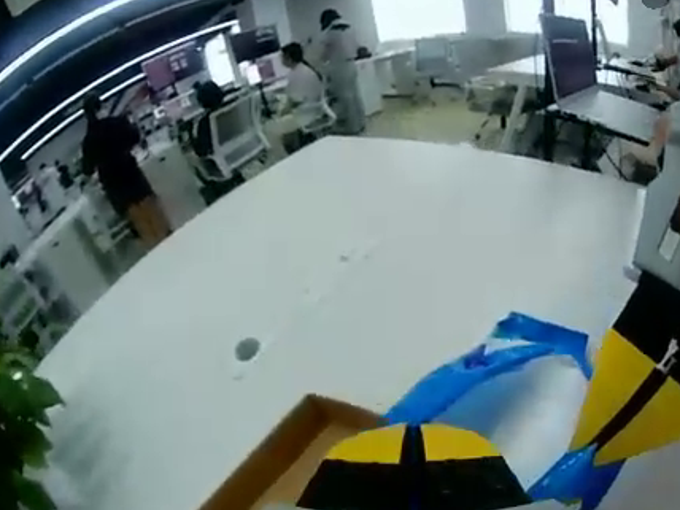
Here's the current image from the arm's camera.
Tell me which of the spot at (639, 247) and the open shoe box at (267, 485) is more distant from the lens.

open shoe box at (267, 485)

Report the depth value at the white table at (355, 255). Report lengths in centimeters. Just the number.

56

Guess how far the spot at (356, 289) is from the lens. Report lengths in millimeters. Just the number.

492

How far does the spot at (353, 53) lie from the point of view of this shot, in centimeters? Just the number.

330

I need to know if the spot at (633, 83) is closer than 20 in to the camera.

No

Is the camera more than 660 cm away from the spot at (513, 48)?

No

